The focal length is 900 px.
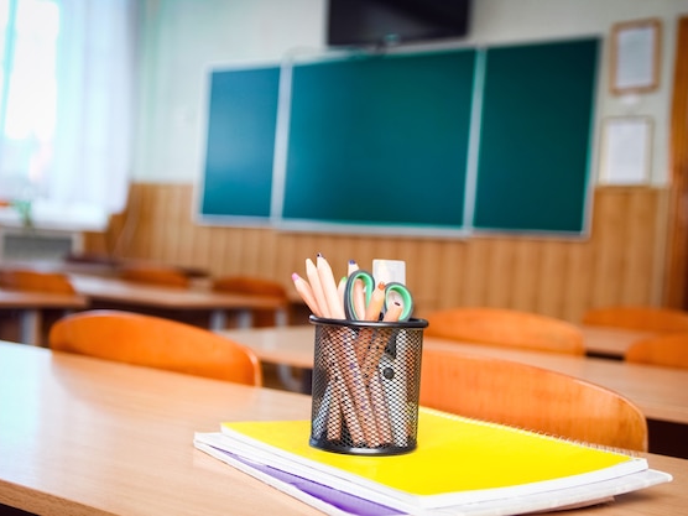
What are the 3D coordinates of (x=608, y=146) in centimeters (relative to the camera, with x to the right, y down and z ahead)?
(152, -64, 515)

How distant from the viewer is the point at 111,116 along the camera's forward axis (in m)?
7.12

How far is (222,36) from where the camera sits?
22.8 feet

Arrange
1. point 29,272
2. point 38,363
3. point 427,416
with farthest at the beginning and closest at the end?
point 29,272, point 38,363, point 427,416

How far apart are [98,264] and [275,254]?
1.24 m

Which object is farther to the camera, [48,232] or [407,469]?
[48,232]

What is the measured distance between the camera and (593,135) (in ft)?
17.0

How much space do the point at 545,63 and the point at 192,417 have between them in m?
4.70

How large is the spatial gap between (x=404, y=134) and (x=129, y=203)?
8.75 ft

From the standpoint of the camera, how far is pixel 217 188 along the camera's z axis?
22.3 ft

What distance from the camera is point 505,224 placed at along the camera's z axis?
5.43 metres

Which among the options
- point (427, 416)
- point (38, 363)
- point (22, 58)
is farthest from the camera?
point (22, 58)

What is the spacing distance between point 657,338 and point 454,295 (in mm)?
3608

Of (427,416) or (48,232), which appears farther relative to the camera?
(48,232)

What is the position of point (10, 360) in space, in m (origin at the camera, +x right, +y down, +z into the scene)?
(-0.53, 0.16, 1.43)

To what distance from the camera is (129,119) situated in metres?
7.28

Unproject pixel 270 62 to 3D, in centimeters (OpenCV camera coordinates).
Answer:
(-54, -144, 659)

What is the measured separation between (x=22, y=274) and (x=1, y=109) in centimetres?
291

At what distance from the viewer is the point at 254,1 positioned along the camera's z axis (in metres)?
6.79

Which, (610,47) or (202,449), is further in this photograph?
(610,47)

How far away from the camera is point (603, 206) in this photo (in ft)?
16.9

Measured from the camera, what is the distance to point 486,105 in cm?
551

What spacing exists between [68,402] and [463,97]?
187 inches
